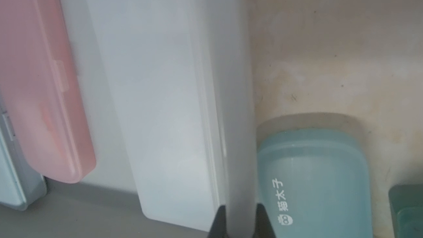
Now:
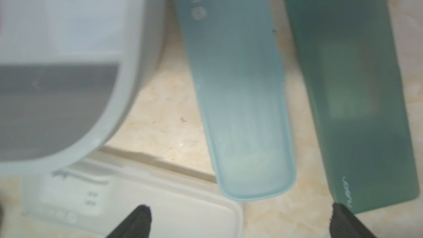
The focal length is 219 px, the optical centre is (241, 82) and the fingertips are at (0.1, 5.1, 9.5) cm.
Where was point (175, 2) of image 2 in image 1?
[262, 201]
